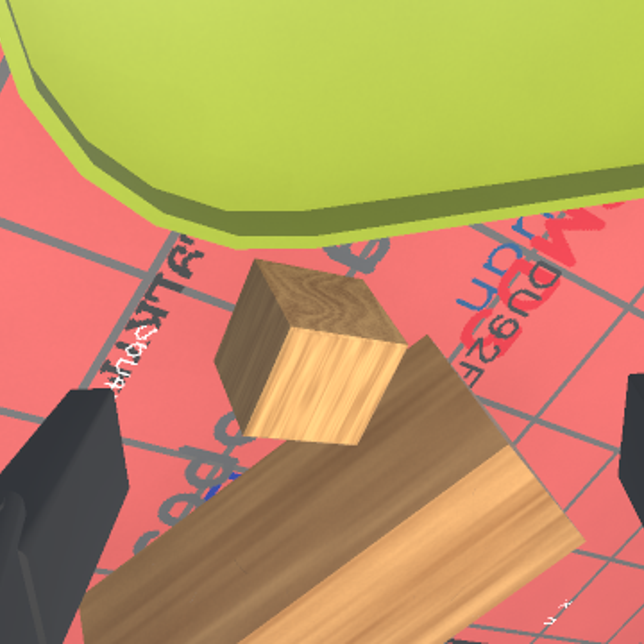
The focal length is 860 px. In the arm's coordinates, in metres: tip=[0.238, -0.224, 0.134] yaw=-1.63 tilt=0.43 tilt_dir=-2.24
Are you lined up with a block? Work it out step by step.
Block: pixel (306, 355)
Spot straight below the gripper: (271, 257)
Offset right in the image ≈ -0.001 m
Offset up in the image ≈ -0.005 m
Image right, in the arm's axes = (cos(yaw), sin(yaw)) = (cos(-1.63), sin(-1.63)) = (-0.059, -0.998)
Image up, in the arm's axes = (-sin(yaw), cos(yaw)) = (0.998, -0.059)
Move = offset right × image right + offset up × image up = -0.001 × (-0.059, -0.998) + (-0.005) × (0.998, -0.059) = (-0.005, 0.001) m
Goal = tip + move = (0.238, -0.224) + (-0.005, 0.001) = (0.233, -0.223) m
Length of the move = √((-0.005)² + 0.001²) = 0.005 m
Lined up (within 0.02 m)? 0.005 < 0.02, so yes
